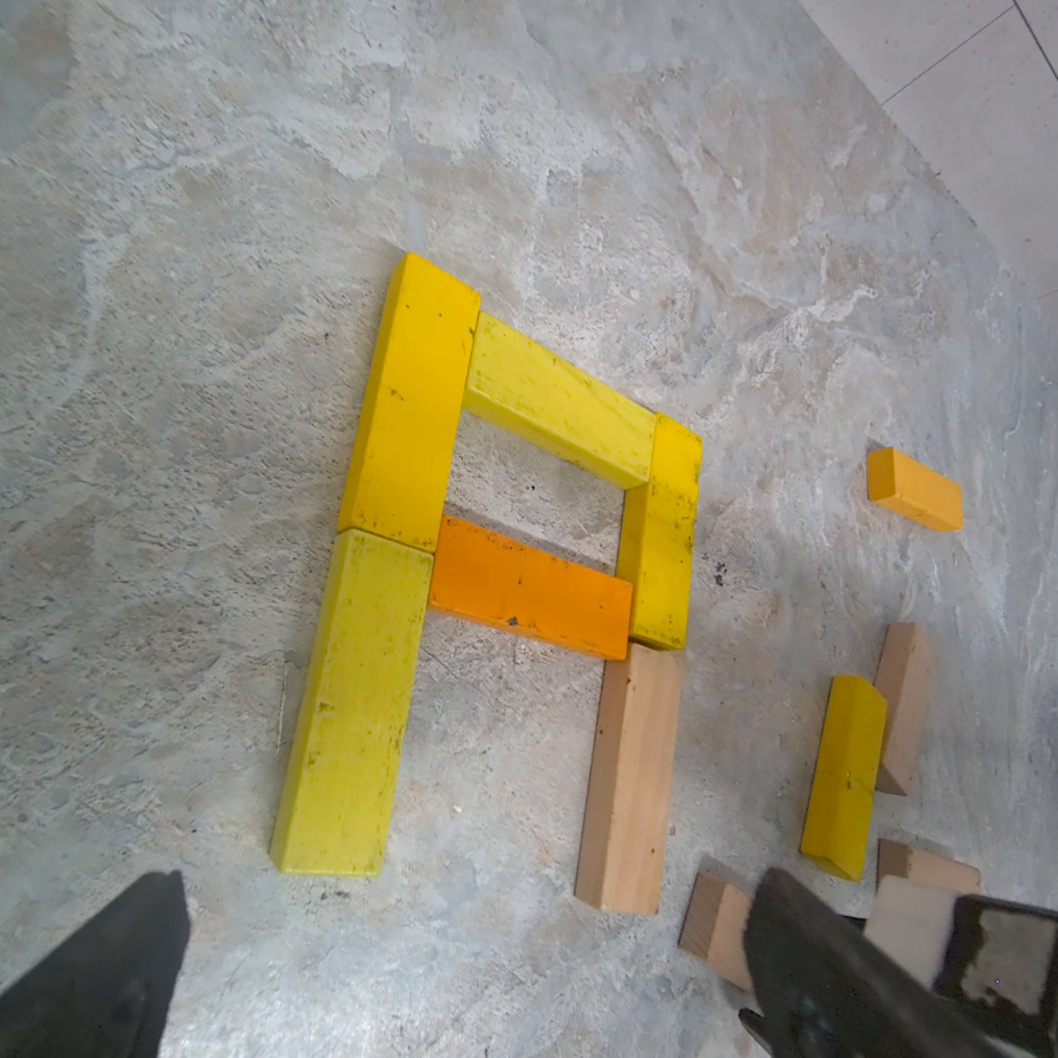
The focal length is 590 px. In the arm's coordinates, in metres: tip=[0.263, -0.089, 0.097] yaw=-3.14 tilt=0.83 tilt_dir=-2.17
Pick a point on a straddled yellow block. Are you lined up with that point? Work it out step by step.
Straddled yellow block: at (345, 755)
Spot straight below the gripper: (322, 807)
Error right in the image ~ 0.006 m
Error up in the image ~ 0.012 m
Image right, in the arm's axes = (cos(yaw), sin(yaw)) = (cos(-3.14), sin(-3.14)) = (-1.000, -0.002)
Image up, in the arm's axes = (-sin(yaw), cos(yaw)) = (0.002, -1.000)
Move = error right * image right + error up * image up = 0.006 * (-1.000, -0.002) + 0.012 * (0.002, -1.000) = (-0.006, -0.012) m
Target = tip + move = (0.263, -0.089) + (-0.006, -0.012) = (0.257, -0.101) m
Length of the move = sqrt((-0.006)**2 + (-0.012)**2) = 0.013 m
Lined up (within 0.02 m)? 0.013 < 0.02, so yes
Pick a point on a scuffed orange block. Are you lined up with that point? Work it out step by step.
Scuffed orange block: at (904, 487)
Spot straight below the gripper: (322, 807)
Error right in the image ~ 0.338 m
Error up in the image ~ 0.130 m
Image right, in the arm's axes = (cos(yaw), sin(yaw)) = (cos(-3.14), sin(-3.14)) = (-1.000, -0.002)
Image up, in the arm's axes = (-sin(yaw), cos(yaw)) = (0.002, -1.000)
Move = error right * image right + error up * image up = 0.338 * (-1.000, -0.002) + 0.130 * (0.002, -1.000) = (-0.338, -0.131) m
Target = tip + move = (0.263, -0.089) + (-0.338, -0.131) = (-0.075, -0.220) m
Length of the move = sqrt((-0.338)**2 + (-0.131)**2) = 0.362 m
Lined up (within 0.02 m)? 0.362 >= 0.02, so no
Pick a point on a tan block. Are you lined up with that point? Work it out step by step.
Tan block: at (904, 681)
Spot straight below the gripper: (322, 807)
Error right in the image ~ 0.319 m
Error up in the image ~ 0.027 m
Image right, in the arm's axes = (cos(yaw), sin(yaw)) = (cos(-3.14), sin(-3.14)) = (-1.000, -0.002)
Image up, in the arm's axes = (-sin(yaw), cos(yaw)) = (0.002, -1.000)
Move = error right * image right + error up * image up = 0.319 * (-1.000, -0.002) + 0.027 * (0.002, -1.000) = (-0.319, -0.028) m
Target = tip + move = (0.263, -0.089) + (-0.319, -0.028) = (-0.056, -0.117) m
Length of the move = sqrt((-0.319)**2 + (-0.028)**2) = 0.320 m
Lined up (within 0.02 m)? 0.320 >= 0.02, so no
